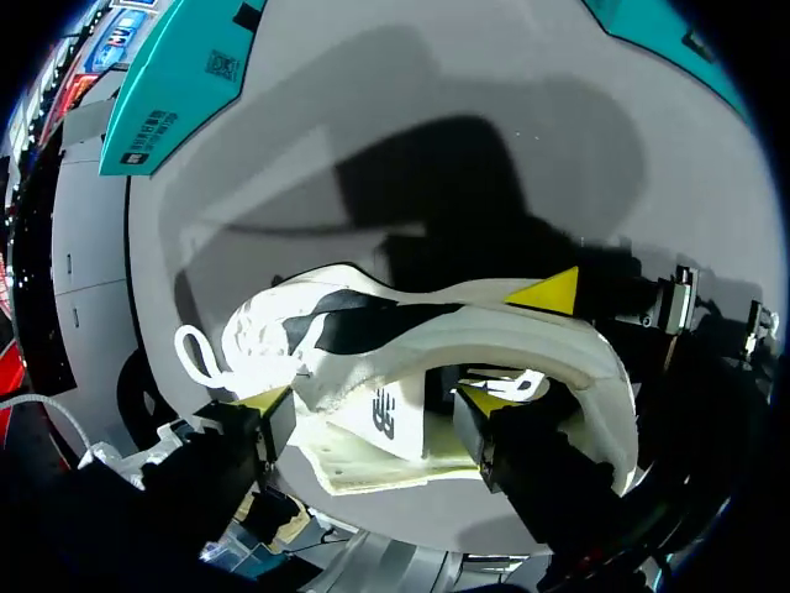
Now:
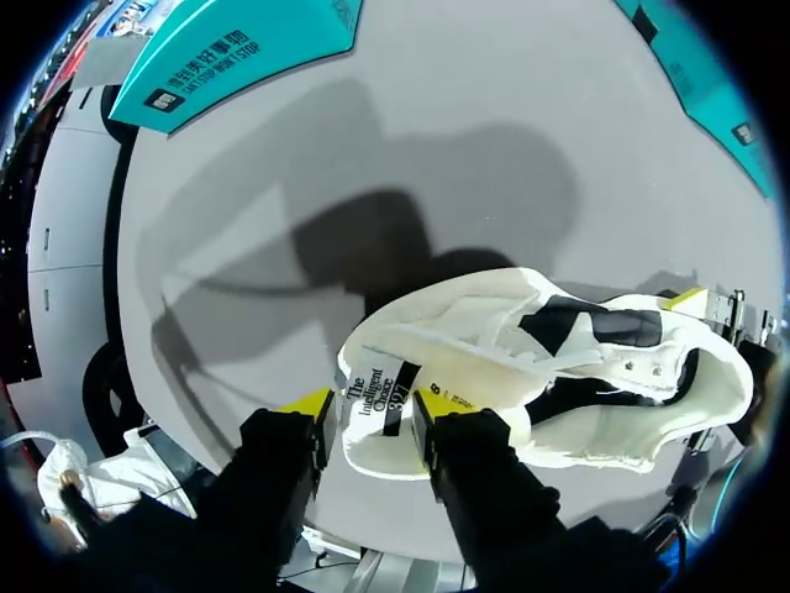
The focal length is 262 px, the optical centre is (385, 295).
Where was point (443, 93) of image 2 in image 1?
[289, 119]
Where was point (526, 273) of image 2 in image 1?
[337, 270]
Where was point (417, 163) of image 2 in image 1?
[271, 190]
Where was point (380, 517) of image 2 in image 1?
[313, 480]
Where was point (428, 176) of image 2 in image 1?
[278, 198]
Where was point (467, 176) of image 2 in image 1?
[301, 191]
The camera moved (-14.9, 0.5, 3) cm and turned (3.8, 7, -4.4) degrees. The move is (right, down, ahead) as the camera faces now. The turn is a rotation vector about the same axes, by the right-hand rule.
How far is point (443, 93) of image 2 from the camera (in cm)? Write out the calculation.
Same point in image 1: (289, 119)
Lens distortion: too large to triangulate
Estimated depth ~ 16.2 cm
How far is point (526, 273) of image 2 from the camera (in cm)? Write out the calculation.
Same point in image 1: (337, 270)
Lens distortion: too large to triangulate
Estimated depth ~ 15.4 cm
